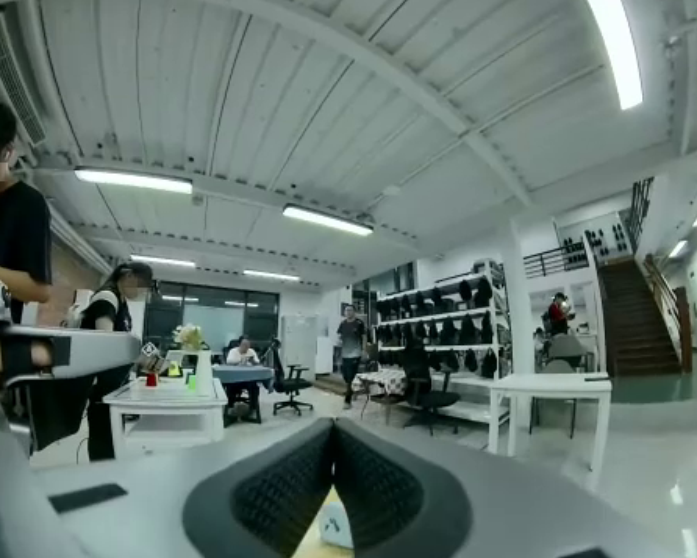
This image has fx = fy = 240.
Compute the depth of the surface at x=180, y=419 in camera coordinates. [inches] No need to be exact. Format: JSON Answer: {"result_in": 40}
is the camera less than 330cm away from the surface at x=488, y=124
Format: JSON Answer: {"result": true}
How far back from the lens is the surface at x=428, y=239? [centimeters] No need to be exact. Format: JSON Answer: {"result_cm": 386}
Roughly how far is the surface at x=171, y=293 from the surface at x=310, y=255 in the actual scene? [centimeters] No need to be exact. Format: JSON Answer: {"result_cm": 326}
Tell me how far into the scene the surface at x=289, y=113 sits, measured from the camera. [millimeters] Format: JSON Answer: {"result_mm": 1737}
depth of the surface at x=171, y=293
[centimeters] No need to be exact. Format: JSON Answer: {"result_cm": 444}
